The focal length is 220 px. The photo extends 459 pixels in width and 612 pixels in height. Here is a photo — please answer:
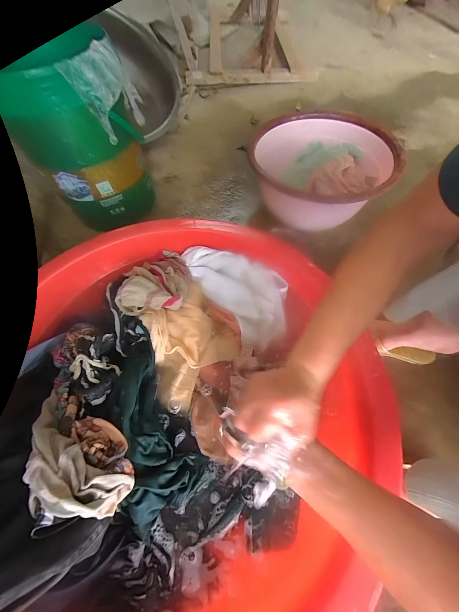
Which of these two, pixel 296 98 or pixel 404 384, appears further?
pixel 296 98

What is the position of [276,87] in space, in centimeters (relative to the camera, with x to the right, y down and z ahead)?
(23.4, -109.5, 110.6)

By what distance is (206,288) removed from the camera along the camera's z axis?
475mm

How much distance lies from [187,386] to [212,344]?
86 millimetres

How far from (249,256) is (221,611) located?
1.799 feet

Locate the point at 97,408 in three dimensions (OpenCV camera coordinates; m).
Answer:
(-0.207, 0.162, 0.347)

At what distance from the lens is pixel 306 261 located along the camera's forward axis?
45.0 cm

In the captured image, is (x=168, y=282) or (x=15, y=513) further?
(x=168, y=282)

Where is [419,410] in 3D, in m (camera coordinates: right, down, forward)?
(0.405, 0.222, 0.470)

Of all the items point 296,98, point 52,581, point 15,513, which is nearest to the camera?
point 52,581

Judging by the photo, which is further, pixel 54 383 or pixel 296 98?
pixel 296 98

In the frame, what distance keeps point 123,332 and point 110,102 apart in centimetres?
45.4

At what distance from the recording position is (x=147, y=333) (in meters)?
0.43

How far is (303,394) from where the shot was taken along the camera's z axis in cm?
24.3

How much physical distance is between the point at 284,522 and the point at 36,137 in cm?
81.8

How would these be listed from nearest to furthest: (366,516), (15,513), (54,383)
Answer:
(366,516)
(15,513)
(54,383)

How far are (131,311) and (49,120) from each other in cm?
39.8

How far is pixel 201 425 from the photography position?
36.3 cm

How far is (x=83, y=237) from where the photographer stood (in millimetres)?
700

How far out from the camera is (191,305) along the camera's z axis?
45.5 centimetres

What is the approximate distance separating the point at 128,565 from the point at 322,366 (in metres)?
0.37

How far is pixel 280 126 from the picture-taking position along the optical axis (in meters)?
0.69

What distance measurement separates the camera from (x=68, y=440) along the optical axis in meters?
0.28
